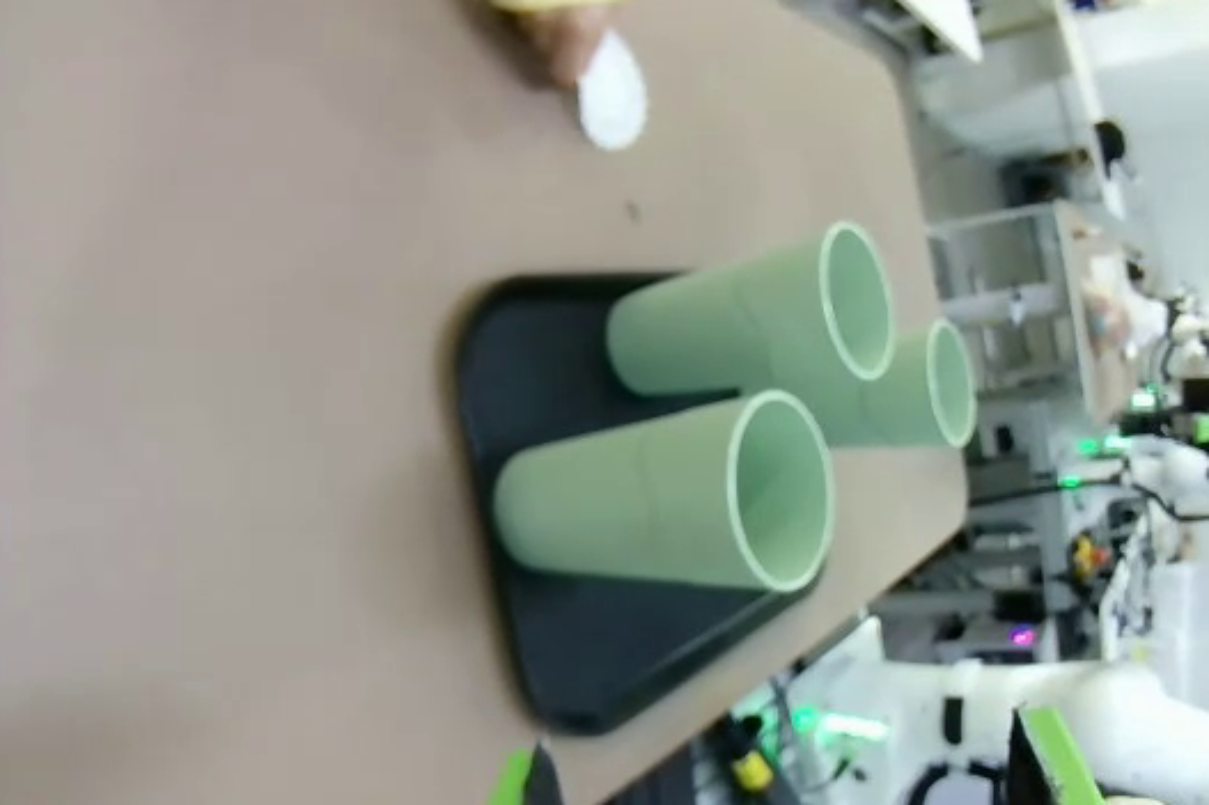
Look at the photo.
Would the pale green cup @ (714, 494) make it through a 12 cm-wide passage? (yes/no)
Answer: yes
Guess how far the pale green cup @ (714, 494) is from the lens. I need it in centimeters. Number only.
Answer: 33.7
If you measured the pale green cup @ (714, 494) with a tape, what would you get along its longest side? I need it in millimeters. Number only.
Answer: 172
